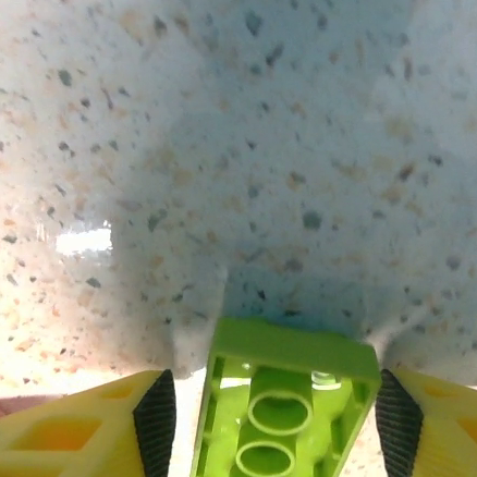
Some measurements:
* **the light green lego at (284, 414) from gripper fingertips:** 7 millimetres
